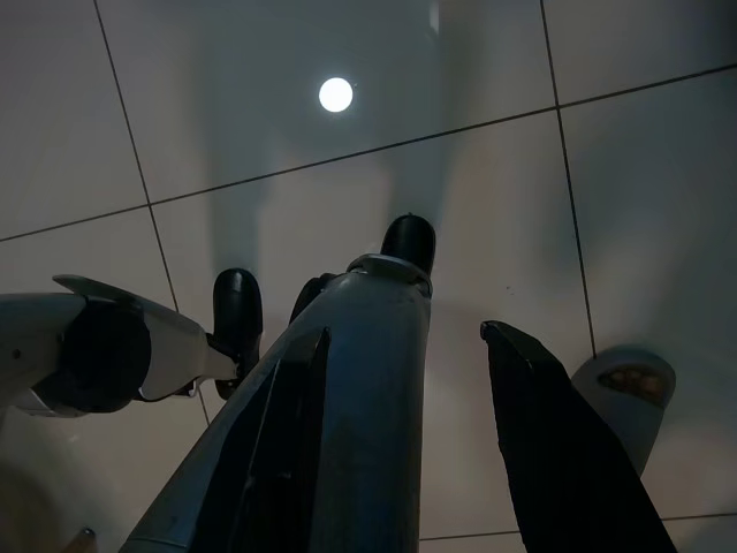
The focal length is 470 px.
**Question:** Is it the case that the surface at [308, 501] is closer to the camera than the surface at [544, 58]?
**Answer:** yes

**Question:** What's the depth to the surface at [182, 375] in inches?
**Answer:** 17.4

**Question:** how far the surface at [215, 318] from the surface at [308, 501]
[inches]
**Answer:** 23.8

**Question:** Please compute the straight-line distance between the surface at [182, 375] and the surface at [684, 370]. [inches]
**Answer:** 22.9

